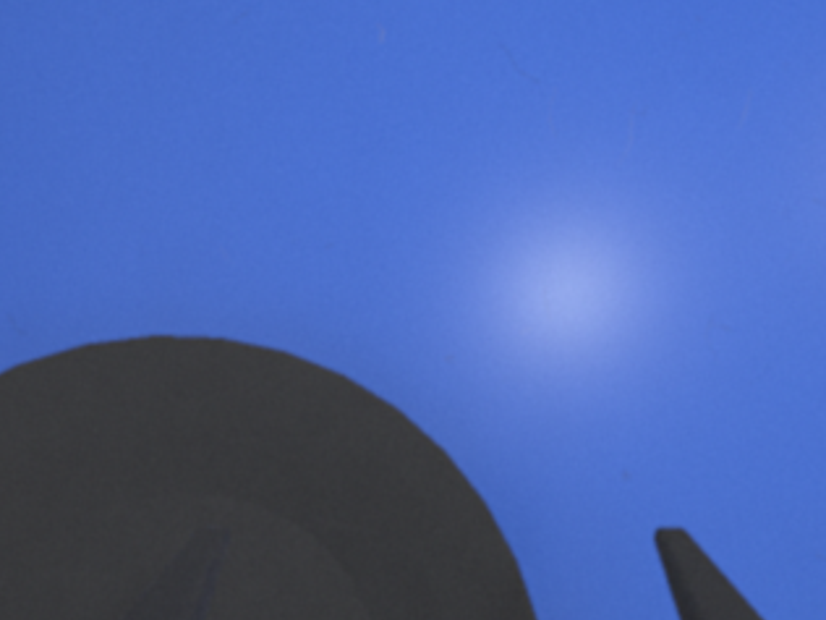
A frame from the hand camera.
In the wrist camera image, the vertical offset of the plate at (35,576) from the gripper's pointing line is 2.2 in down.
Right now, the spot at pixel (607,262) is 5.2 in from the gripper tips.
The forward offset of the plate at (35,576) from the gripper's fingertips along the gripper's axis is 1.3 in.
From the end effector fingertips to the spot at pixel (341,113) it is 6.3 in.
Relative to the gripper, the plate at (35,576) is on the left.
